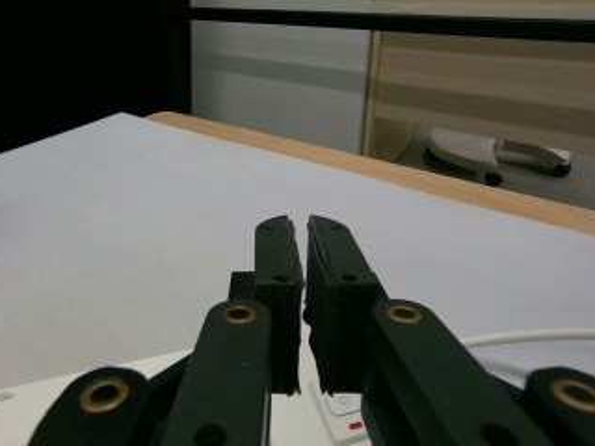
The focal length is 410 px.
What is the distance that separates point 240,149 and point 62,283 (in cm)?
31.0

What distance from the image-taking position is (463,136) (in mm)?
1948

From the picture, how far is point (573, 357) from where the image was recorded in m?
0.277

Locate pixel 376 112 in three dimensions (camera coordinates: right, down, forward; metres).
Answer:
(0.294, -0.417, 1.551)

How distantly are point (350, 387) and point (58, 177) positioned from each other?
53.0cm

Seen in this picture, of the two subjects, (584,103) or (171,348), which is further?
(584,103)

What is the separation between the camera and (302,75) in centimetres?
159.2

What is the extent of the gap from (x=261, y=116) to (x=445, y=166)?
0.871 meters

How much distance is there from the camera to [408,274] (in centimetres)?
34.5

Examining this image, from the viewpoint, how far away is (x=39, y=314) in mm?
296

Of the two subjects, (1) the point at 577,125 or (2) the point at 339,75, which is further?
(2) the point at 339,75

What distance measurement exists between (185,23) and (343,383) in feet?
5.330

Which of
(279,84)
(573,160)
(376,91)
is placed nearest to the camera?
(376,91)

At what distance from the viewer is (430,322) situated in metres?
0.070

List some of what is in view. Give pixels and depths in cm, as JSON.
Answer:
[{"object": "power strip", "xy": [343, 406], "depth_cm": 21.2}]

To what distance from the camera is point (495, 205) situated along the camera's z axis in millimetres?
471

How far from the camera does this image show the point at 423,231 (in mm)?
398

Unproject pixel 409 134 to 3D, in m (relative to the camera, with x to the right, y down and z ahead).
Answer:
(0.549, -0.435, 2.040)
